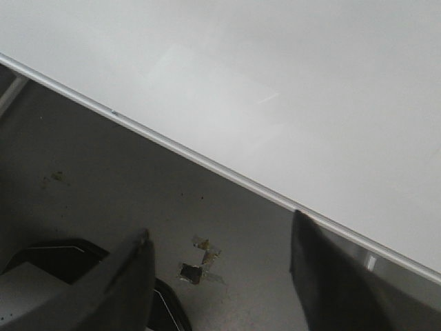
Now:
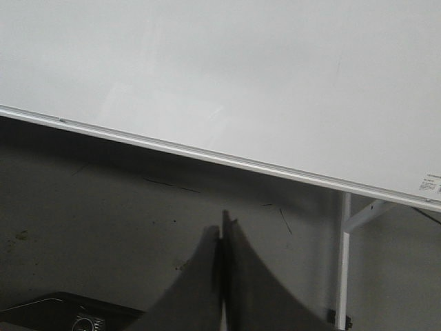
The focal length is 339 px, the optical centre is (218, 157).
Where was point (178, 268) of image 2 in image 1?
[196, 244]
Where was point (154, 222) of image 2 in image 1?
[182, 194]
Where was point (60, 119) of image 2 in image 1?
[112, 111]
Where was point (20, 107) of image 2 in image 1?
[74, 89]
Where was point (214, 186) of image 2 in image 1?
hidden
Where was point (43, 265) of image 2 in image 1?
[71, 209]
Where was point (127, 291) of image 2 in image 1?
hidden
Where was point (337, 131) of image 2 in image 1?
[412, 208]
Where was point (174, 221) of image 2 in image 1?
[202, 198]
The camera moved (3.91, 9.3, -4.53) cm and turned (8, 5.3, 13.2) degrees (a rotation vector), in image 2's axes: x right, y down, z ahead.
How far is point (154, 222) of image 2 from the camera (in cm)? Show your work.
In image 1: (182, 194)
Lens distortion: small
Corrected for the turn = (182, 194) rotated by (-8, -5.3, -13.2) degrees = (164, 255)
Shift in y = 255 − 222 = 33 px
Pixels from centre = 255 − 157 = 98 px
Depth = (focal length × move down − pixels from centre × move ahead) ÷ shift = (339 × 9.3 − 98 × (-4.53)) ÷ 33 = (3152.7 − (-443.94)) ÷ 33 = 3596.64 ÷ 33 = 109.0 cm
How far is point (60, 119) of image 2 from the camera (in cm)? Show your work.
In image 1: (112, 111)
Lens distortion: small
Corrected for the turn = (112, 111) rotated by (-8, -5.3, -13.2) degrees = (75, 187)
Shift in y = 187 − 119 = 68 px
Pixels from centre = 187 − 157 = 30 px
Depth = (focal length × move down − pixels from centre × move ahead) ÷ shift = (339 × 9.3 − 30 × (-4.53)) ÷ 68 = (3152.7 − (-135.9)) ÷ 68 = 3288.6 ÷ 68 = 48.4 cm
